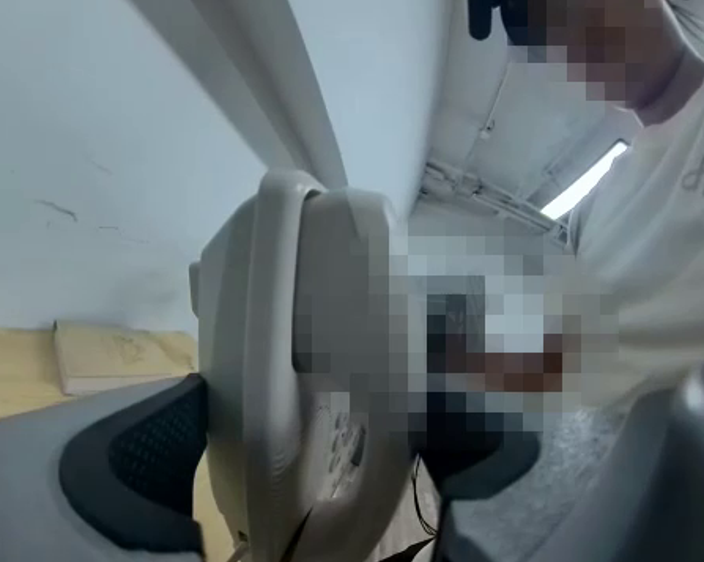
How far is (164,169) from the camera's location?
0.372 m

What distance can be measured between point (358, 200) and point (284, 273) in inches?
1.39

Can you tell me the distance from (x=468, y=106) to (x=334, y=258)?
2.684 metres

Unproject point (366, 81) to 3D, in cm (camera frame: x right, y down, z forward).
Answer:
(6.1, -61.7, 60.0)

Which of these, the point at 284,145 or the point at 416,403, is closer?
the point at 416,403

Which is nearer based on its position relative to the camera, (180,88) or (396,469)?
(396,469)

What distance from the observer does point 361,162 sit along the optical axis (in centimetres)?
87.6

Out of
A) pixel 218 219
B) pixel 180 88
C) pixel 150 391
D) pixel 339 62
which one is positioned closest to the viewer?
pixel 150 391

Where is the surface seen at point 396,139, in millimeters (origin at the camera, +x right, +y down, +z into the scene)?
(253, -754, 1153)

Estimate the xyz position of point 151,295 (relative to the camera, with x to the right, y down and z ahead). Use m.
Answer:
(-0.488, 0.045, 0.470)

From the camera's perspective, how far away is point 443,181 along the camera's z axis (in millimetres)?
3080

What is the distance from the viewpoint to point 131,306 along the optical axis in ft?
1.389

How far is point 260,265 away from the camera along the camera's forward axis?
2.98 inches

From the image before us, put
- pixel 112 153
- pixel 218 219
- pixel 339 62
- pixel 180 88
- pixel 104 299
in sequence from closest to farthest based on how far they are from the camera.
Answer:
pixel 112 153, pixel 180 88, pixel 104 299, pixel 339 62, pixel 218 219

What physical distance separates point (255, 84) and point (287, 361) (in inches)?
27.11

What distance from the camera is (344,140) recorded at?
0.666m

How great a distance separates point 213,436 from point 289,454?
0.039 m

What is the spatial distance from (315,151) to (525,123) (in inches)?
89.62

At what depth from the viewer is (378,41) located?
0.537 meters

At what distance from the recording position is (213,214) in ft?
1.813

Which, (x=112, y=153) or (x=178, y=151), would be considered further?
(x=178, y=151)

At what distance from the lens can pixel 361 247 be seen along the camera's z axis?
0.077m

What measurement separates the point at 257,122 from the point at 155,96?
296 mm
